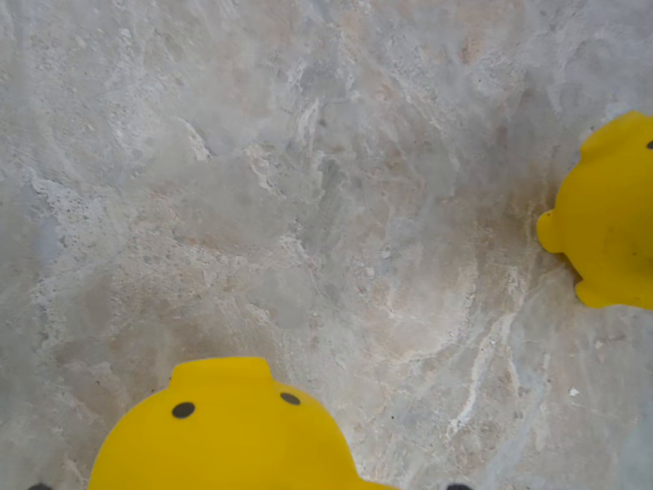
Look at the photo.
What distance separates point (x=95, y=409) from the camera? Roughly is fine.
16 cm
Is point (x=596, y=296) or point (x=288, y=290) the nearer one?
Point (x=288, y=290)
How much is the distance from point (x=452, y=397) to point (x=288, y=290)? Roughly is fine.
12 cm
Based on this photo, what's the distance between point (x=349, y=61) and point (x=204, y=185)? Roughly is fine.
13 cm
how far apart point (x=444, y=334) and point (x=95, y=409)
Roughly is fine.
20 cm
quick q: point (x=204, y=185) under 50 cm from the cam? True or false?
True
